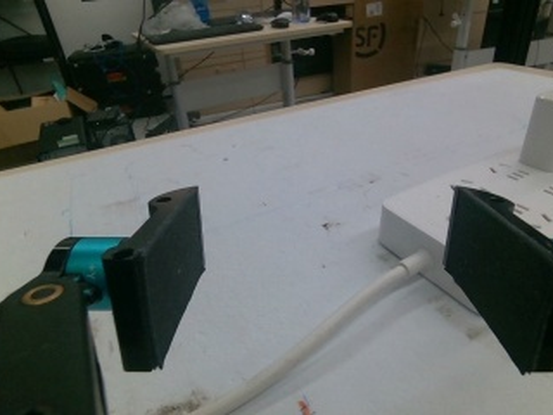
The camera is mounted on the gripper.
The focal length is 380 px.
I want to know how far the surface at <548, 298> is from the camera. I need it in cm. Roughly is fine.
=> 7 centimetres.
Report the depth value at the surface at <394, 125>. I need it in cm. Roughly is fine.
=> 43 centimetres.
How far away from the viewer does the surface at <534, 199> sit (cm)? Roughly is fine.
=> 22 centimetres.
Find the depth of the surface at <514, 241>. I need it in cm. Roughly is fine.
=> 8 centimetres.
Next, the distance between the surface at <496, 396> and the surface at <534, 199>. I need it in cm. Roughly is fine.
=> 13 centimetres.
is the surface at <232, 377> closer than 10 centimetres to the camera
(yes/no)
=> No.
